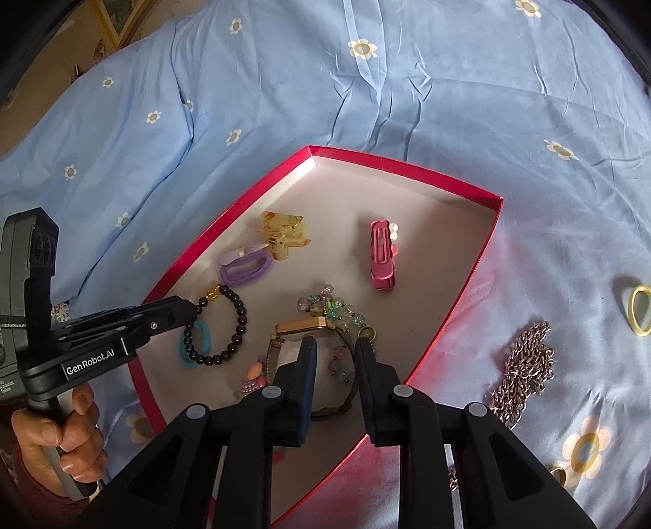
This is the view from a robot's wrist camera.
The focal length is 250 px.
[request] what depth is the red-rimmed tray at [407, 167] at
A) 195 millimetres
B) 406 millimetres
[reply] A)
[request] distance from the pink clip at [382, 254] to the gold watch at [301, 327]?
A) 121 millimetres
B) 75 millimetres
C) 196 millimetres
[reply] B)
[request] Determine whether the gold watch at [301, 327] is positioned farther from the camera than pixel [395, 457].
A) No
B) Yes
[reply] B)
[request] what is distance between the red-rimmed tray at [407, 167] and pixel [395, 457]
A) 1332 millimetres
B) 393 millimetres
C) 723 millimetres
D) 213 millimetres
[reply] D)
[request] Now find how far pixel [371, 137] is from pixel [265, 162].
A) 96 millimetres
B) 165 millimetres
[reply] B)
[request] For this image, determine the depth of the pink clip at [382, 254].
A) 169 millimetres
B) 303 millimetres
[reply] A)
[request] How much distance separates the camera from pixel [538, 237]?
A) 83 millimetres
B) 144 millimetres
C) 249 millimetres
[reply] B)
